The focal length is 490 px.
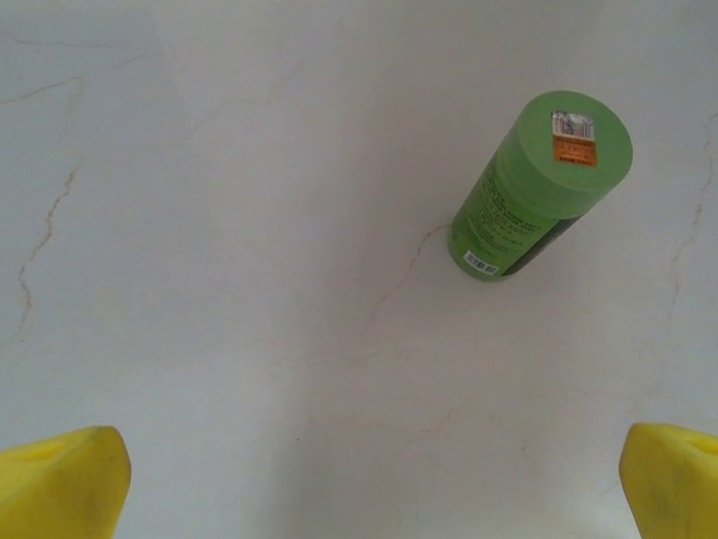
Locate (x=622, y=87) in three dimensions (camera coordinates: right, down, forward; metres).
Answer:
(0.192, -0.133, 0.353)

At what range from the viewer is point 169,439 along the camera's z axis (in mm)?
239

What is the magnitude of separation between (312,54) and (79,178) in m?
0.168

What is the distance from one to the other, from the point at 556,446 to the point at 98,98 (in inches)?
13.21

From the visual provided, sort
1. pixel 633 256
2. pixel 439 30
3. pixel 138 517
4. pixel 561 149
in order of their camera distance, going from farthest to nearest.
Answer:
pixel 439 30
pixel 633 256
pixel 138 517
pixel 561 149

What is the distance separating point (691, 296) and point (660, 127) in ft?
0.416

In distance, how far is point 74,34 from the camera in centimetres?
32.0

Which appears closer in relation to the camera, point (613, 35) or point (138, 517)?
point (138, 517)

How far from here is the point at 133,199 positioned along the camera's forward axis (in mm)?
282

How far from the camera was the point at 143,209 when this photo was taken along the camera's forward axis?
0.921 ft

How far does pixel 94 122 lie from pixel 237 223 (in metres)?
0.112

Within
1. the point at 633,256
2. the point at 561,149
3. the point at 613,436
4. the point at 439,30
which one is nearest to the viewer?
the point at 561,149

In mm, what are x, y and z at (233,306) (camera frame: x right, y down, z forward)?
(-67, 20, 266)

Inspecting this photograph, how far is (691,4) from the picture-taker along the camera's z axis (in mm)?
394

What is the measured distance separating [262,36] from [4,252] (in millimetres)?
207

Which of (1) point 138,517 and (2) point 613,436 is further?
(2) point 613,436

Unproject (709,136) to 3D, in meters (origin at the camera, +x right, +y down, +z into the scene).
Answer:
(0.251, -0.095, 0.345)

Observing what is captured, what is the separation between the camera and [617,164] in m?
0.194

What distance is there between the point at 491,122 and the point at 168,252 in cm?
22.1

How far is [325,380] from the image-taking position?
257 mm

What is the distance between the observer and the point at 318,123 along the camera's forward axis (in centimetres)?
31.4

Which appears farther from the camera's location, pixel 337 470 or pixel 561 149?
pixel 337 470

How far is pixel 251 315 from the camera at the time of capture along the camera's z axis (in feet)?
0.870
